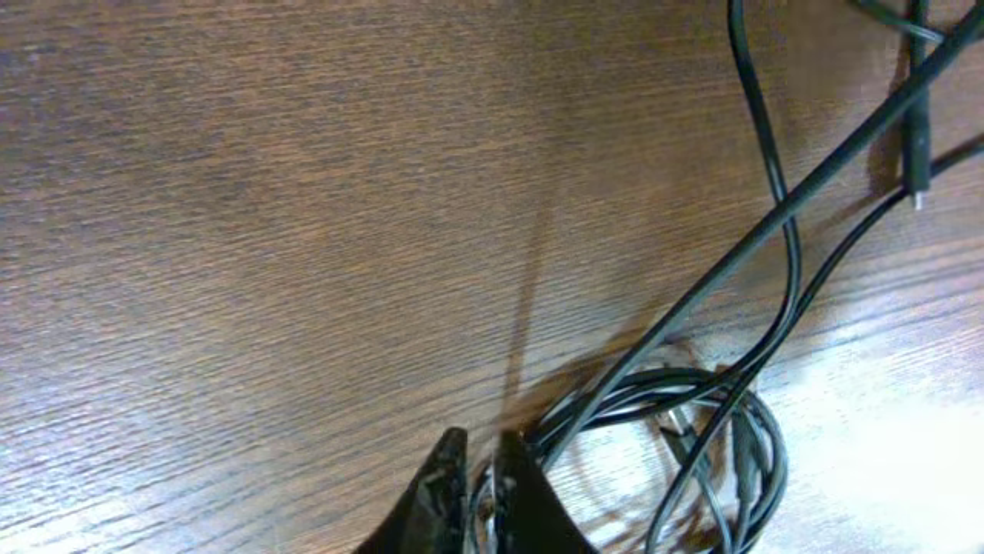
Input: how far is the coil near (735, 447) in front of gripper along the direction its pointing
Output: I'd say 7.8 cm.
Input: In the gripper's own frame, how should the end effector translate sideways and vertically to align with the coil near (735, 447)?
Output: It's 9.7 cm right and 7.5 cm down.
